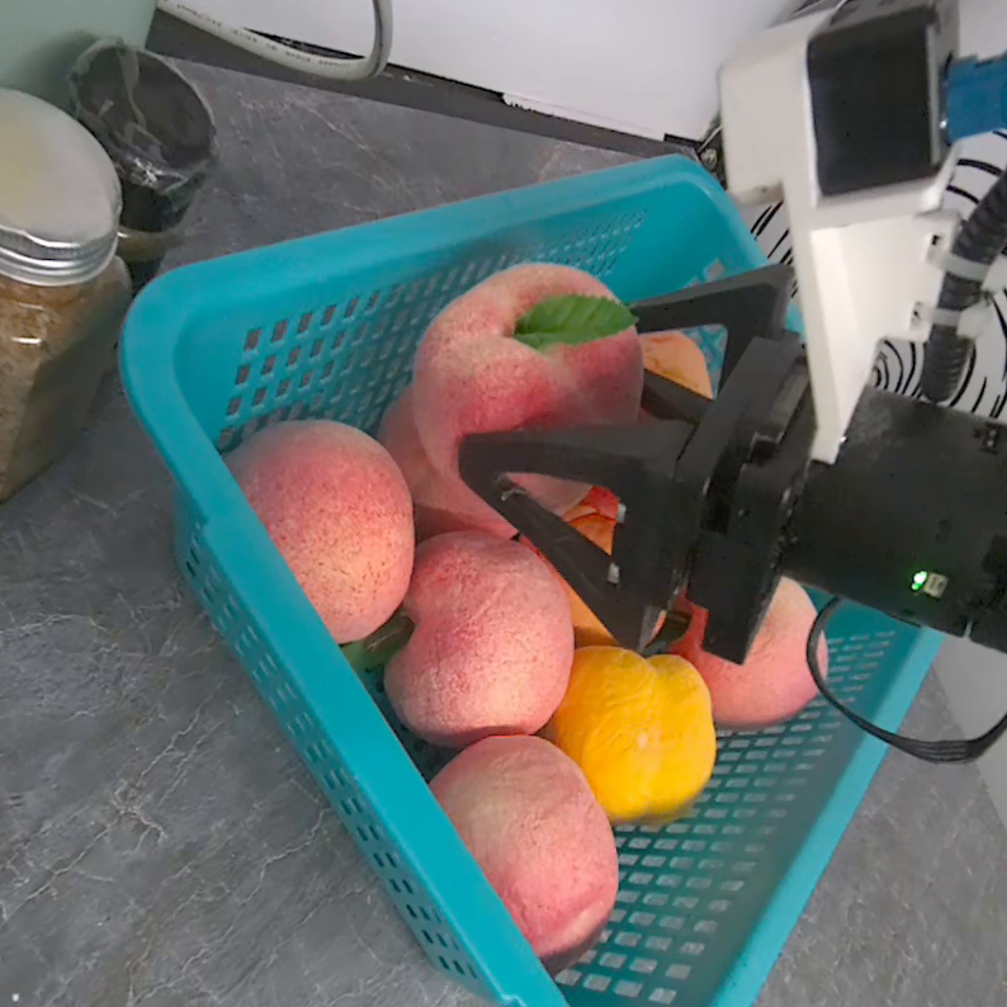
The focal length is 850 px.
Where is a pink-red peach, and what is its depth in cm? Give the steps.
Position in the image: (524, 812)
Endpoints: (481, 741), (599, 930)
Apparent size = √((599 - 481)² + (930 - 741)²) = 223 px
True size ≈ 7.2 cm
Distance from the camera = focal length × true size / apparent size = 850 × 7.2 / 223 = 27.4 cm
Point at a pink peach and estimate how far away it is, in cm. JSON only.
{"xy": [321, 478], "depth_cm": 27.3}
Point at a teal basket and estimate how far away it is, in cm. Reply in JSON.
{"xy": [270, 336], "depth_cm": 26.5}
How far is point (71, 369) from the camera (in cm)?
24.9
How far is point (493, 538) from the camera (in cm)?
31.9
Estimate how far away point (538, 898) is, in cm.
27.3
